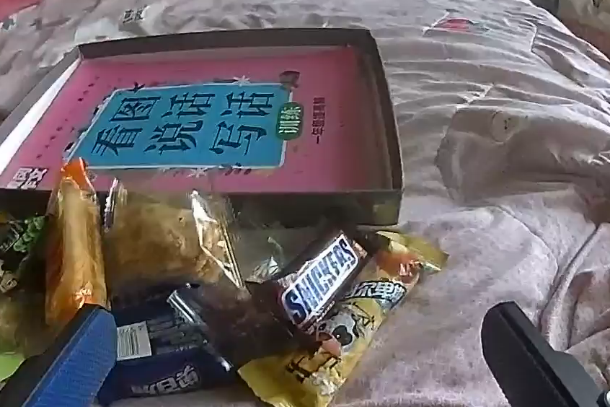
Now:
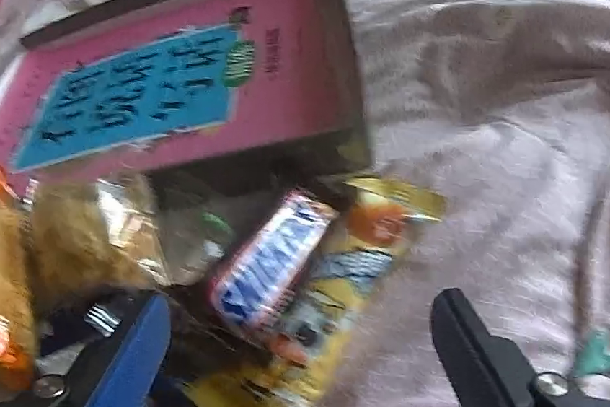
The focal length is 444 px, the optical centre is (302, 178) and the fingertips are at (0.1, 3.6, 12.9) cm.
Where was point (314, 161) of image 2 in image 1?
[356, 212]
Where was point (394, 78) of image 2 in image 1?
[416, 159]
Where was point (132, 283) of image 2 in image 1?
[206, 278]
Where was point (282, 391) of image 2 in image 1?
[320, 375]
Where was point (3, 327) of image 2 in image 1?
[88, 295]
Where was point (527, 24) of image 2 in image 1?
[528, 133]
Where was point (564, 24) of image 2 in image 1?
[558, 137]
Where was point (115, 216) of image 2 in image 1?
[201, 223]
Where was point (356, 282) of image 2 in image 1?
[381, 302]
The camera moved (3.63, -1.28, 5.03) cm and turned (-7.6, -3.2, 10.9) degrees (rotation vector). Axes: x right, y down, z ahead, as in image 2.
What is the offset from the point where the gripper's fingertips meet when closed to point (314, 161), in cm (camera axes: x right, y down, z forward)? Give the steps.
Same point in image 1: (356, 212)
Lens distortion: small
Corrected for the turn = (356, 212) rotated by (7.6, 3.2, -10.9) degrees = (381, 140)
Disparity in x = 381 − 314 = 67 px
Pixels from centre = 381 − 302 = 79 px
Depth = (focal length × move right − pixels from centre × move ahead) ÷ disparity = (444 × 3.63 − 79 × 5.03) ÷ 67 = (1611.72 − 397.37) ÷ 67 = 1214.35 ÷ 67 = 18.1 cm
Right of the camera = (x − centre x) × depth ÷ focal length = (314 − 302) × 18.1 ÷ 444 = 0.5 cm
Down from the camera = (y − centre y) × depth ÷ focal length = (161 − 178) × 18.1 ÷ 444 = -0.7 cm
Offset = (right, down, depth) − fingertips = (0.5, -0.7, 18.1) − (0.1, 3.6, 12.9) = (0.4, -4.3, 5.2) cm
Between the fingers? no
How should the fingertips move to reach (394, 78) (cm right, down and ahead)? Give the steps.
Same point in image 1: (416, 159)
Lens distortion: small
Corrected for the turn = (416, 159) rotated by (7.6, 3.2, -10.9) degrees = (433, 74)
Disparity in x = 433 − 394 = 39 px
Pixels from centre = 433 − 302 = 131 px
Depth = (focal length × move right − pixels from centre × move ahead) ÷ disparity = (444 × 3.63 − 131 × 5.03) ÷ 39 = (1611.72 − 658.93) ÷ 39 = 952.79 ÷ 39 = 24.4 cm
Right of the camera ≈ 5.2 cm
Down from the camera ≈ -5.7 cm
Offset = (right, down, depth) − fingertips = (5.2, -5.7, 24.4) − (0.1, 3.6, 12.9) = (5.1, -9.3, 11.5) cm
Between the fingers? no
